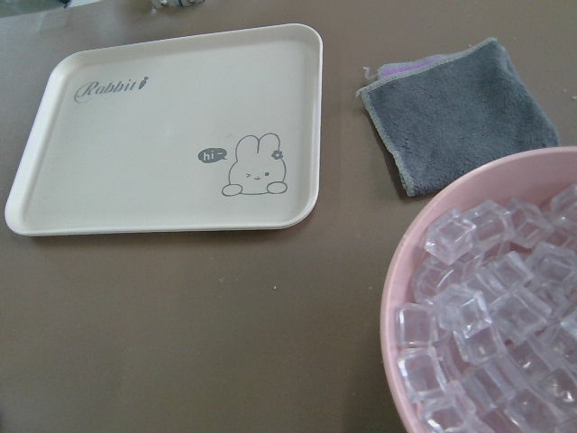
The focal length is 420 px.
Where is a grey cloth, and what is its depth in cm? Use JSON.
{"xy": [449, 113], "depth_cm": 35.2}
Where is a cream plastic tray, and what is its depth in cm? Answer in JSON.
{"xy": [191, 133], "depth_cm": 41.0}
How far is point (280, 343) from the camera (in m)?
0.316
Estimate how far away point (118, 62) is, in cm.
46.9
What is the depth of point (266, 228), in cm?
34.6
